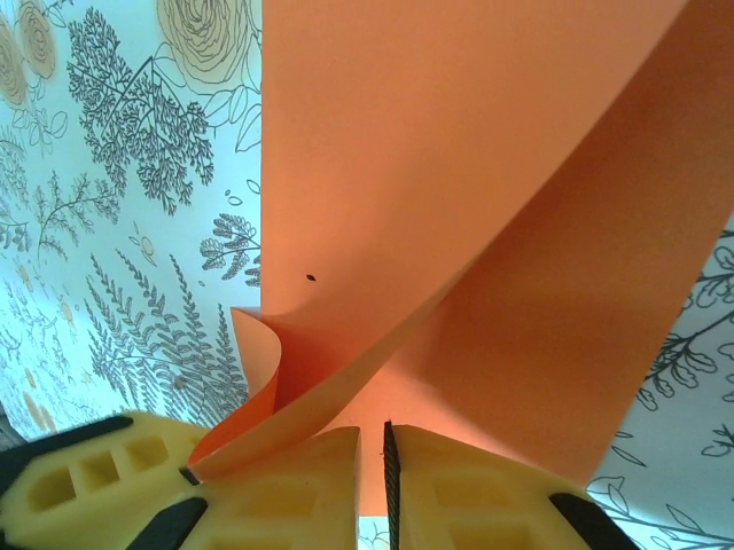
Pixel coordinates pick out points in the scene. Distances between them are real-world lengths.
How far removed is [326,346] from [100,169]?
0.397 ft

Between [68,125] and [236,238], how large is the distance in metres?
0.105

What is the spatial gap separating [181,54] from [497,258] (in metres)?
0.101

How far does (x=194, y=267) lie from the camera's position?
5.96 inches

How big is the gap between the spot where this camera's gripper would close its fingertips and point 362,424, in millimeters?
27

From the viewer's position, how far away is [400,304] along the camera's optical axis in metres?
0.101

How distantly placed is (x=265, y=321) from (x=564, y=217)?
0.299 feet

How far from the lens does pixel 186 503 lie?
6.1cm

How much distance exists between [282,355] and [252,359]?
0.056ft

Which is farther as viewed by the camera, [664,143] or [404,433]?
[404,433]

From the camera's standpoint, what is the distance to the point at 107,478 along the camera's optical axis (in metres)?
0.123

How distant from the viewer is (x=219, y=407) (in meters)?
0.173

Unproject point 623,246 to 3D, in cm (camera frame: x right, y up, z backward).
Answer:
(4.0, 0.4, -7.0)

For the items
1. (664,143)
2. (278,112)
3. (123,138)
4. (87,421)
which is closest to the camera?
(664,143)

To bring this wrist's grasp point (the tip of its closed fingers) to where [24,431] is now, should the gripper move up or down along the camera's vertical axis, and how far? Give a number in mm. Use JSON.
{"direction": "down", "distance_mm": 128}

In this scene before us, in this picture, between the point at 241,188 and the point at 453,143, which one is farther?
the point at 241,188

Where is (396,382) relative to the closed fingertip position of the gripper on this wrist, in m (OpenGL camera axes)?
(0.005, 0.010, -0.014)

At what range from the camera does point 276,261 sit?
0.405ft

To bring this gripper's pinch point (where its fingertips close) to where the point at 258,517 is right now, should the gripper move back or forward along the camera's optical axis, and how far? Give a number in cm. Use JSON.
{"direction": "back", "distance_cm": 3.5}

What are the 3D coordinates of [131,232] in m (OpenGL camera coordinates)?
(-0.092, 0.016, -0.172)

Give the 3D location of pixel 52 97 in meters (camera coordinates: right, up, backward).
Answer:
(-0.127, 0.071, -0.177)

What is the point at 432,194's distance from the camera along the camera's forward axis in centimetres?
8.7

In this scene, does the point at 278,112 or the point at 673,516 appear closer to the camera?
the point at 673,516

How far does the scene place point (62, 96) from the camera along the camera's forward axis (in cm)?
17.2

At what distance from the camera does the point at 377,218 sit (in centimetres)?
9.7

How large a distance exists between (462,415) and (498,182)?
0.052 metres

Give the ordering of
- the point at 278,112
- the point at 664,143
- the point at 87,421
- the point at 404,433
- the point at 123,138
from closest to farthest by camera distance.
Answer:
the point at 664,143 < the point at 404,433 < the point at 278,112 < the point at 123,138 < the point at 87,421
